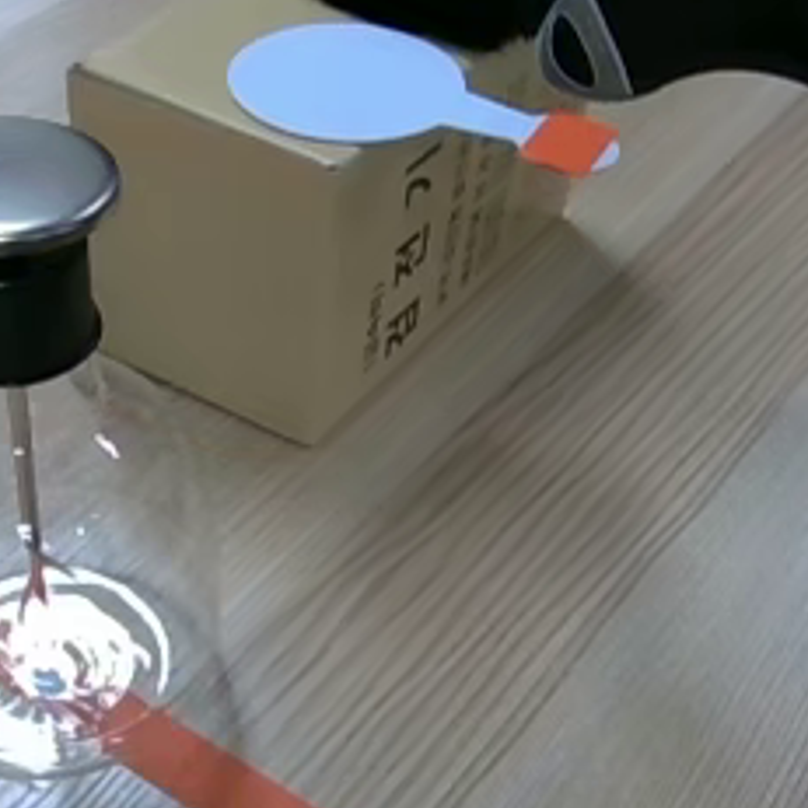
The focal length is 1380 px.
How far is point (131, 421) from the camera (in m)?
0.319
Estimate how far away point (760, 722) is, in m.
0.372
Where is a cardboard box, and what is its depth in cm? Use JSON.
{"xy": [278, 274], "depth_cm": 41.0}
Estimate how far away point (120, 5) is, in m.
0.667
